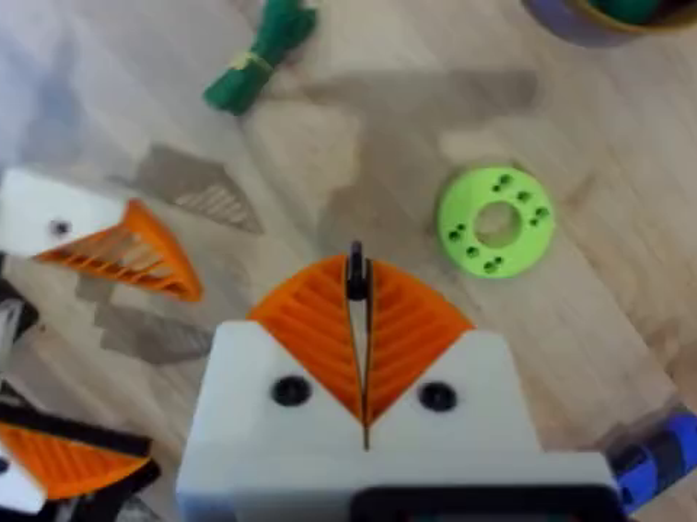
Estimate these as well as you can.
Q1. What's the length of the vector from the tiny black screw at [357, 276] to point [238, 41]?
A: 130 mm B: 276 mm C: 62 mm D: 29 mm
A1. B

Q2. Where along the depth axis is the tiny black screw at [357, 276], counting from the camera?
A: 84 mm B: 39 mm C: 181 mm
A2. C

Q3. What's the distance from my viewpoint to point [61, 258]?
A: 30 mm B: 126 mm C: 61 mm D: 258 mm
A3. D

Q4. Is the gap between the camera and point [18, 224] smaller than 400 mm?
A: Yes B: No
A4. A

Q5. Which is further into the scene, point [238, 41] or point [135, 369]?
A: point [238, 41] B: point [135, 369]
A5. B

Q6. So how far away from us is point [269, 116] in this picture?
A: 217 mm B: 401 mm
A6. B

